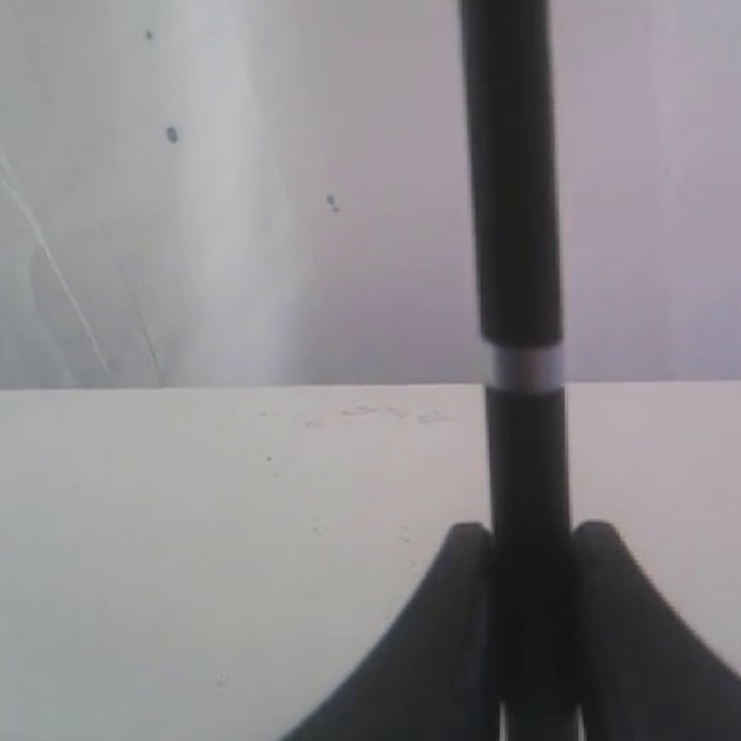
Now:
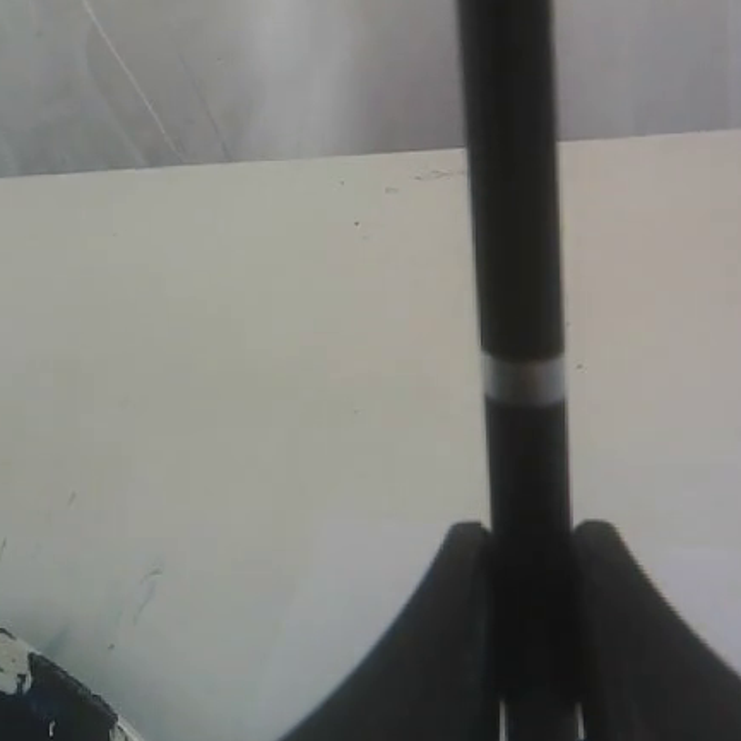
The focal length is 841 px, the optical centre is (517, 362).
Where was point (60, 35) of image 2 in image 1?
[6, 256]
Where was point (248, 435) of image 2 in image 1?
[88, 710]
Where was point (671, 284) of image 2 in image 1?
hidden
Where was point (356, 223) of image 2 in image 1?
[270, 460]
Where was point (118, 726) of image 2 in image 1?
out of view
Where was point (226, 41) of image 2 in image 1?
[172, 272]
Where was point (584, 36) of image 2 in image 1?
hidden
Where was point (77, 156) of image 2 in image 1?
[6, 374]
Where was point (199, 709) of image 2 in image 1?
out of view
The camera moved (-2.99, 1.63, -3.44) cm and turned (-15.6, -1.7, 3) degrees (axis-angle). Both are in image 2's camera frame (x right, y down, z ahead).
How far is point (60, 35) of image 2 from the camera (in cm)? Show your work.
Match in image 1: (6, 256)
Lens distortion: small
With the camera's turn undone = (6, 256) rotated by (15.6, 1.7, -3) degrees = (-6, 42)
Parallax in x = -6 − 60 = -66 px
Pixels from centre = -6 − 517 = -523 px
Depth = (focal length × move right − pixels from centre × move ahead) ÷ parallax = (841 × (-2.99) − (-523) × (-3.44)) ÷ (-66) = (-2514.59 − 1799.12) ÷ (-66) = -4313.71 ÷ (-66) = 65.4 cm
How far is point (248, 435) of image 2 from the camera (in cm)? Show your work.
Match in image 1: (88, 710)
Lens distortion: small
With the camera's turn undone = (88, 710) rotated by (15.6, 1.7, -3) degrees = (160, 480)
Parallax in x = 160 − 248 = -88 px
Pixels from centre = 160 − 517 = -357 px
Depth = (focal length × move right − pixels from centre × move ahead) ÷ parallax = (841 × (-2.99) − (-357) × (-3.44)) ÷ (-88) = (-2514.59 − 1228.08) ÷ (-88) = -3742.67 ÷ (-88) = 42.5 cm
